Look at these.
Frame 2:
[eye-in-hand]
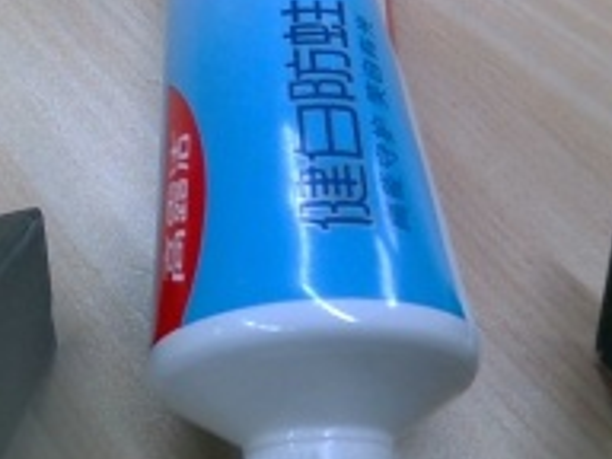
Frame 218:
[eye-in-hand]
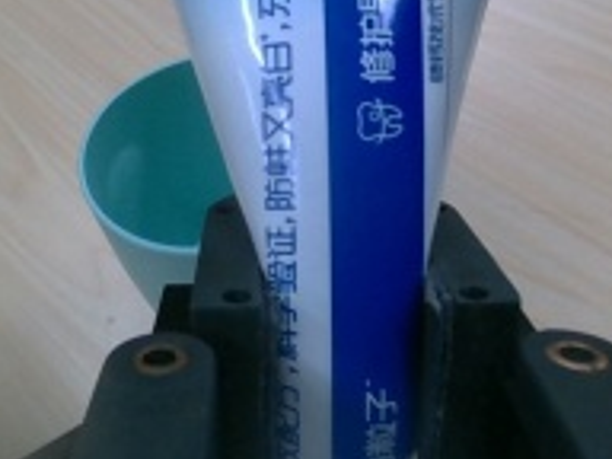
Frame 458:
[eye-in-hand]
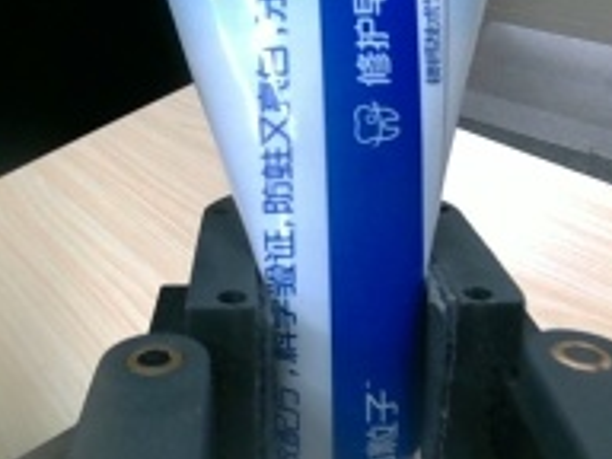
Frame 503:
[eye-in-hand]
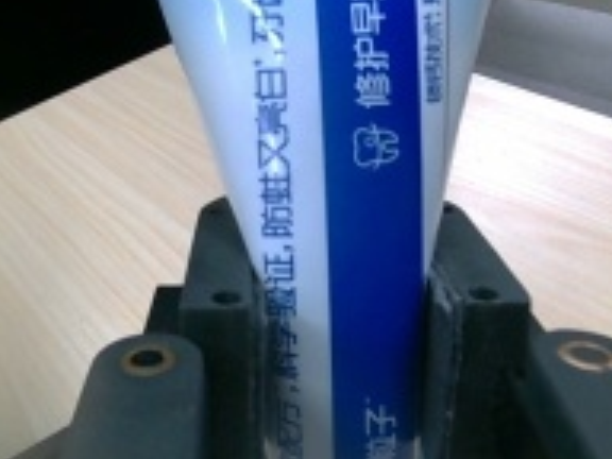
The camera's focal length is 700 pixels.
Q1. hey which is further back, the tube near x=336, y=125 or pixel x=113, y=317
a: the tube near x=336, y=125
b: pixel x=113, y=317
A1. b

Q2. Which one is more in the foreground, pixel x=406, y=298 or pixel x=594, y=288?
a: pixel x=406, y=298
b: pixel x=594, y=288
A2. a

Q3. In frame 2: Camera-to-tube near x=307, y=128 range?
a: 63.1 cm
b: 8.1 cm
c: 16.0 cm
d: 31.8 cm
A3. b

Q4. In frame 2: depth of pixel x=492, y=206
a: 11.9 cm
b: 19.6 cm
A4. a

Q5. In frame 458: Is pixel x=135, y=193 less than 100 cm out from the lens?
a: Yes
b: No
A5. a

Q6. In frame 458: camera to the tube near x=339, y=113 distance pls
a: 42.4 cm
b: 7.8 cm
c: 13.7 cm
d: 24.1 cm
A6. b

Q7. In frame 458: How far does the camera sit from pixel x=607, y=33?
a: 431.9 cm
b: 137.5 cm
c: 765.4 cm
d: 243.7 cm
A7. b

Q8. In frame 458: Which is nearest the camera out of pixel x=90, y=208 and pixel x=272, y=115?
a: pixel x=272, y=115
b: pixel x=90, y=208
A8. a

